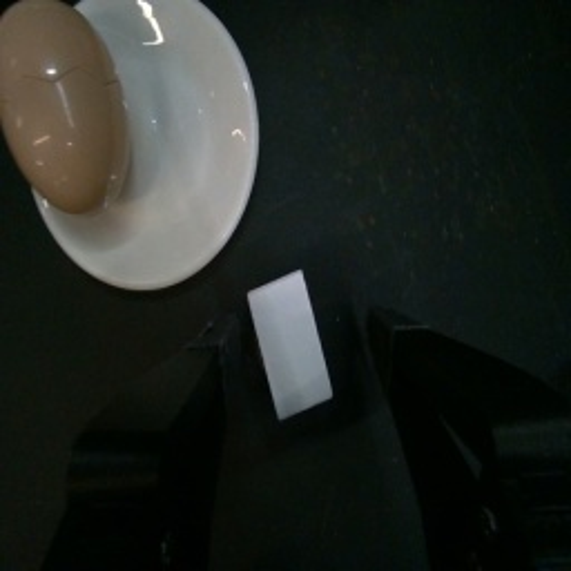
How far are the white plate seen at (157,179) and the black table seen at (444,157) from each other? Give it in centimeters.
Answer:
13.4
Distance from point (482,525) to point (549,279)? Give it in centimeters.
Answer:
12.5
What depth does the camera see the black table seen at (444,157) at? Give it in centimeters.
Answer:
16.4
